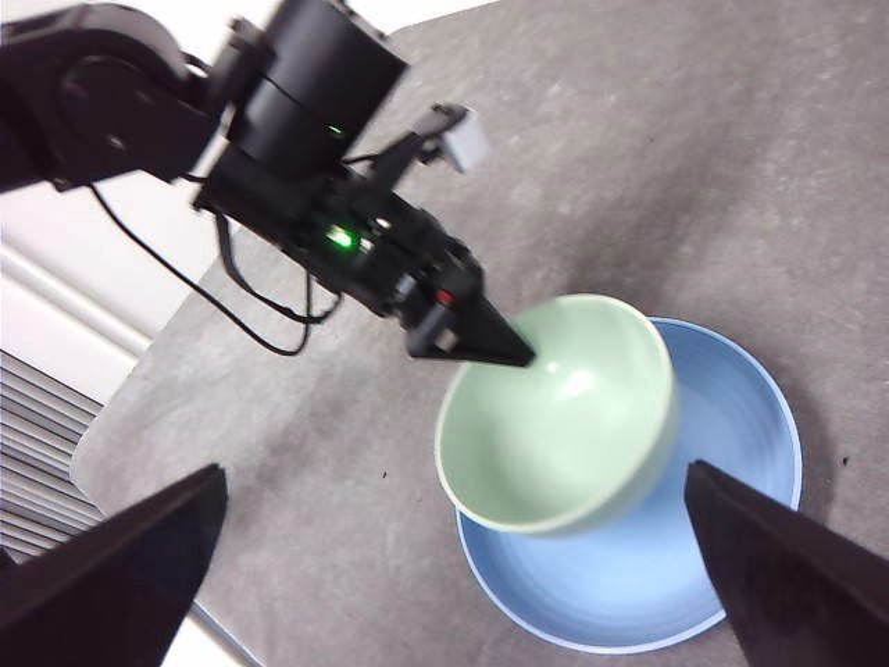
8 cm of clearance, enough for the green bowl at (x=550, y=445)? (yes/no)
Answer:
no
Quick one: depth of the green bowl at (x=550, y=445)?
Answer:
37.4 cm
